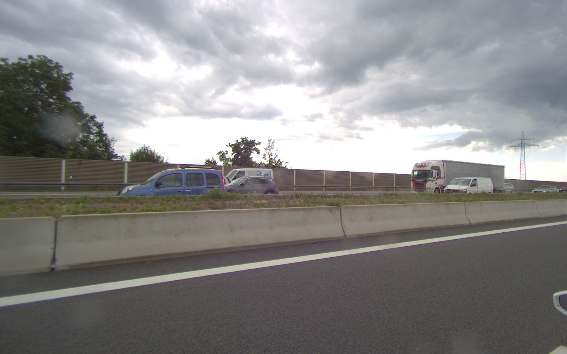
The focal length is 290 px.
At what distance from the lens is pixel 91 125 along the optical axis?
3657 cm

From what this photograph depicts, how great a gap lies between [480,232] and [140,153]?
32.2 meters

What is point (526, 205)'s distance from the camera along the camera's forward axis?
13.5 m

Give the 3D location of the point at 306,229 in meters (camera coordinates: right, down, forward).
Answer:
(0.50, 1.18, 7.07)

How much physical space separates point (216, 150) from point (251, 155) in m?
12.2

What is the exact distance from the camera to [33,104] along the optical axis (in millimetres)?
28068

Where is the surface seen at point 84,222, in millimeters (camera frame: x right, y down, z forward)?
(-3391, 698, 4891)

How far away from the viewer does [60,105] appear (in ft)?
95.3

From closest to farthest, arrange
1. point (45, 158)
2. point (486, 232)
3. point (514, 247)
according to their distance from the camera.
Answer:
point (514, 247)
point (486, 232)
point (45, 158)

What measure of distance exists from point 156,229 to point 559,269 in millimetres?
7303

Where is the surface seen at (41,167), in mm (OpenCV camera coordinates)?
(-21662, -968, 25803)

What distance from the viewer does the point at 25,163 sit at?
82.9 ft

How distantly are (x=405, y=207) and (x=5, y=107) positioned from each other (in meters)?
34.2

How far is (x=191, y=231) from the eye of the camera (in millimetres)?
5754

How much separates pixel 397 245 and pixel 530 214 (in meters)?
10.8

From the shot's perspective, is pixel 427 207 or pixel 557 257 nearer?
pixel 557 257

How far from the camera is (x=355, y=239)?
7174mm

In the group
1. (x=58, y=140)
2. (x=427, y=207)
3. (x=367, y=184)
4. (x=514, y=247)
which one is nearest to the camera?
(x=514, y=247)

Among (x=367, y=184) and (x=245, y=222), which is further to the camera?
(x=367, y=184)

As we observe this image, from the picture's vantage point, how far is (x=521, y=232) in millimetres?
8713

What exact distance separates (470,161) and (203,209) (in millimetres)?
38704

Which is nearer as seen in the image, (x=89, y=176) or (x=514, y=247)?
(x=514, y=247)

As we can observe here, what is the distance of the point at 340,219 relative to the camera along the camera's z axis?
7.73 meters
